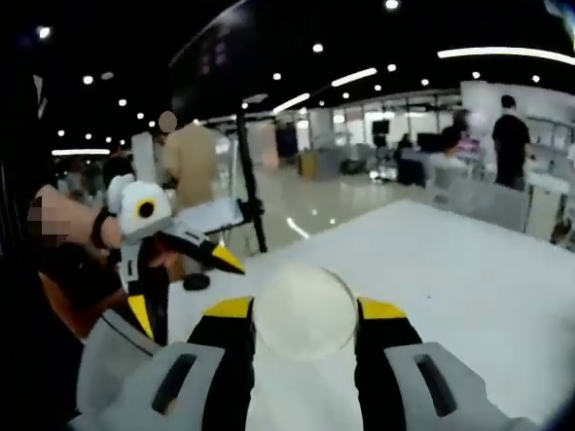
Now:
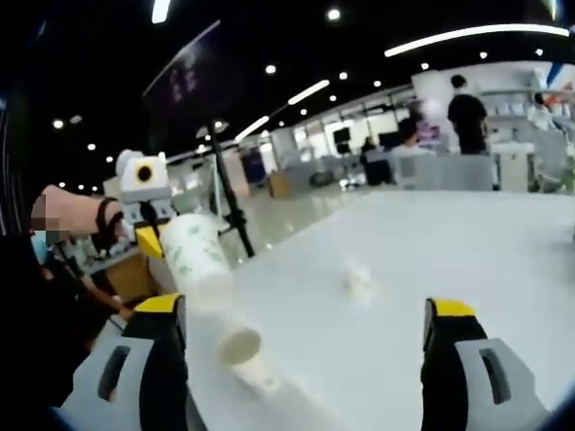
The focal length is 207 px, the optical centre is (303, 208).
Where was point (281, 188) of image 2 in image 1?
[310, 168]
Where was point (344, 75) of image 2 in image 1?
[393, 67]
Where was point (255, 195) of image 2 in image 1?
[283, 169]
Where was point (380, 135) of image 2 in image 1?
[419, 134]
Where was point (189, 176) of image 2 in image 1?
[220, 140]
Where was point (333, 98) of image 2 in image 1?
[378, 88]
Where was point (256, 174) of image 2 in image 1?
[288, 149]
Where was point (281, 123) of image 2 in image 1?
[321, 102]
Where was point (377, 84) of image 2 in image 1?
[424, 82]
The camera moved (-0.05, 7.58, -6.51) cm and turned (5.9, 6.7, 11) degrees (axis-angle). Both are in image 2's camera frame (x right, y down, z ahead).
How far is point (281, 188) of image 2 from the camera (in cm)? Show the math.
In image 1: (310, 168)
Lens distortion: small
With the camera's turn undone = (310, 168) rotated by (-5.9, -6.7, -11) degrees = (280, 191)
Parallax in y = 191 - 188 = 3 px, too small to triangulate
Depth ≈ 555.7 cm
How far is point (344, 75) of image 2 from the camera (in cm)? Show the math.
In image 1: (393, 67)
Lens distortion: too large to triangulate
Depth ≈ 377.3 cm
